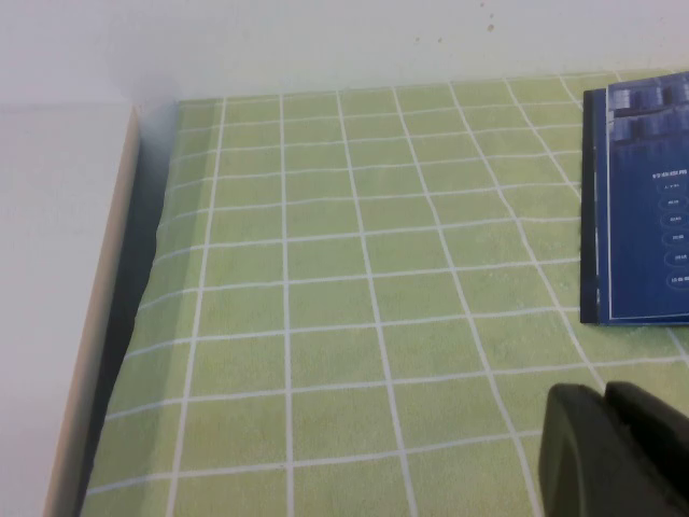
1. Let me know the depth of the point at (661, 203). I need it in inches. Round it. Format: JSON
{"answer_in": 16}
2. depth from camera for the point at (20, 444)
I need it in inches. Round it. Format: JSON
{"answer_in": 12}
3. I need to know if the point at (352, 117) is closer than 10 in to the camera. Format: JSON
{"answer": false}
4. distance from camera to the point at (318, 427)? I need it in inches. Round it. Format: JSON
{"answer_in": 12}
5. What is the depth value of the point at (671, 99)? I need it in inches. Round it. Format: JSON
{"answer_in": 19}
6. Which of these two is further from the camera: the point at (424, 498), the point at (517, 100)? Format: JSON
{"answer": "point at (517, 100)"}
